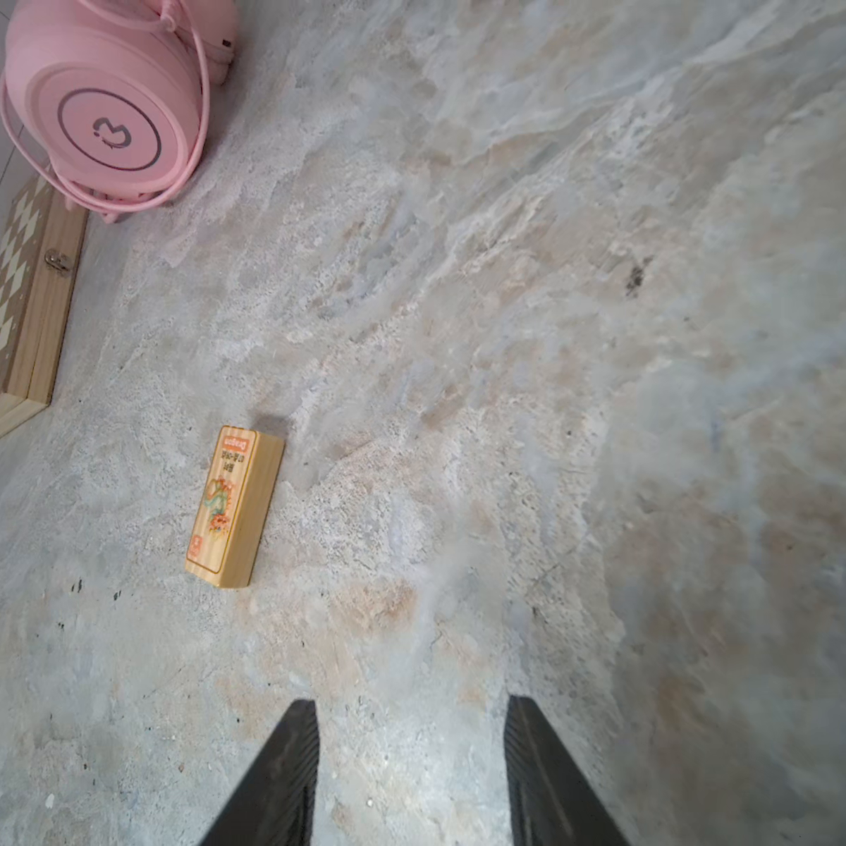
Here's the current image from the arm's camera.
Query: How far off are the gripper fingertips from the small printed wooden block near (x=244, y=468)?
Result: 12.7 cm
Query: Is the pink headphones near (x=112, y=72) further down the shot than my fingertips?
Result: No
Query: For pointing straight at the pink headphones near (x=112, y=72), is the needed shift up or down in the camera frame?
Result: Up
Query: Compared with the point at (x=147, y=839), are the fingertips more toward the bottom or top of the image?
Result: Top
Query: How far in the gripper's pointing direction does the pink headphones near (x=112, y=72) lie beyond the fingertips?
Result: 25.1 cm
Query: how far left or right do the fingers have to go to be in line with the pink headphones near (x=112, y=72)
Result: Left 15.3 cm
